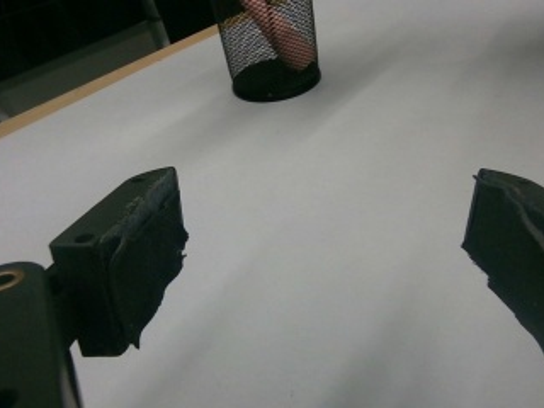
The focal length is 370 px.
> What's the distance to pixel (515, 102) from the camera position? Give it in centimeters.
25.2 centimeters.
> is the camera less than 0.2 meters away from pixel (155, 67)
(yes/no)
No.
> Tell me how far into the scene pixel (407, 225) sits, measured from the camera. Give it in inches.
7.4 inches.
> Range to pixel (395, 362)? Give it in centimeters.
13.7 centimeters.
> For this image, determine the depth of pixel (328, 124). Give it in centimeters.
27.4 centimeters.
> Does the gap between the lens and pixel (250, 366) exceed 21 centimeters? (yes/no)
No.
